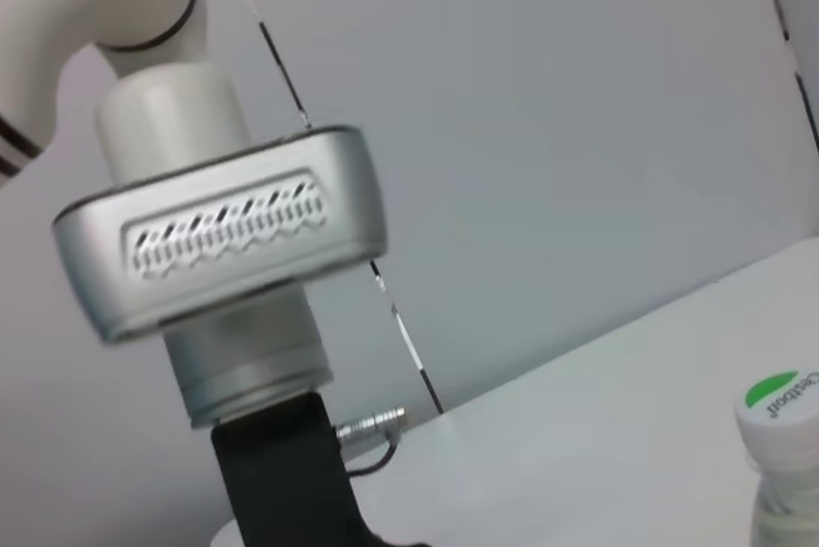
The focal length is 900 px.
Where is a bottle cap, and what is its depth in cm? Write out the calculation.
Pixel: (794, 418)
Edge pixels: (781, 374), (810, 468)
Size in pixels = sqrt((810 - 781)^2 + (468 - 374)^2) = 98 px
Actual size ≈ 3.0 cm
Distance from the camera = focal length * actual size / size in pixels = 900 * 3.0 / 98 = 27.6 cm
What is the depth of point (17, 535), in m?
0.758
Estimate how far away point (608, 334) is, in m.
0.804
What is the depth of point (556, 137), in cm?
77.2
